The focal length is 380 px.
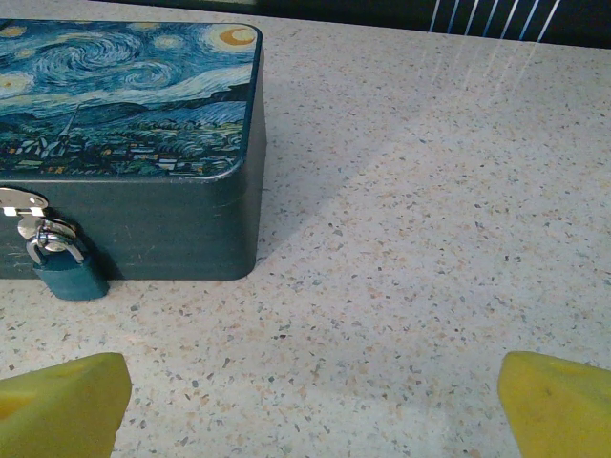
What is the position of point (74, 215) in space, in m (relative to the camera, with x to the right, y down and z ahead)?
(-0.093, -0.007, 0.149)

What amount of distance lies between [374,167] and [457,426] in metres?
0.16

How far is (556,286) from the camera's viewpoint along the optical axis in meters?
0.20

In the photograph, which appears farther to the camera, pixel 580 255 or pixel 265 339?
pixel 580 255

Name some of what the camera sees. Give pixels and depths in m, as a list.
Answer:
- swirl-printed box (129, 105): 0.162 m
- small dark blue padlock (68, 273): 0.166 m

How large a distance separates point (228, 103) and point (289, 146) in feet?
0.33

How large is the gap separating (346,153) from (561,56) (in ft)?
0.87

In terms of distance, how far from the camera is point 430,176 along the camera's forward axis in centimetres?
24.7

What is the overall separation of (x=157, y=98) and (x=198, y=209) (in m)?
0.06

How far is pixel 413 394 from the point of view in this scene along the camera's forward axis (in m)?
0.16

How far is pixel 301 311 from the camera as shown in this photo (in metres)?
0.18

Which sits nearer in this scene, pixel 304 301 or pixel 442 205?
pixel 304 301

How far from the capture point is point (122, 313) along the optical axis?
181mm

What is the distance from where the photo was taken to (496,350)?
17.4 centimetres

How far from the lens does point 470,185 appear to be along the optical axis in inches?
9.55

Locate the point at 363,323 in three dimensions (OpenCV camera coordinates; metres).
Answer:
(0.027, 0.044, 0.181)

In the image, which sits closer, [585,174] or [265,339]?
[265,339]

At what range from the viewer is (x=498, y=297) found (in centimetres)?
19.2
